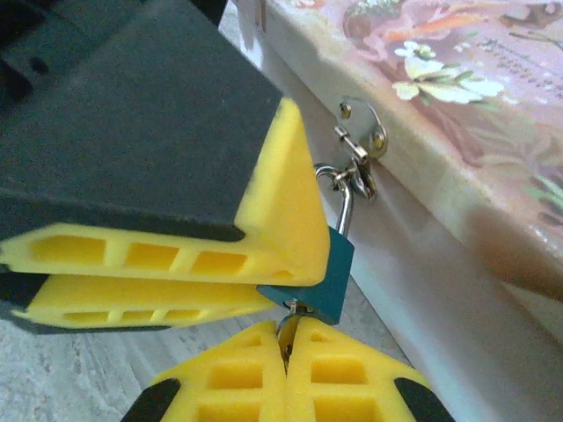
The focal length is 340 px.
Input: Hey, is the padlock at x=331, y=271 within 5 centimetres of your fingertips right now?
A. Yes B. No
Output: A.
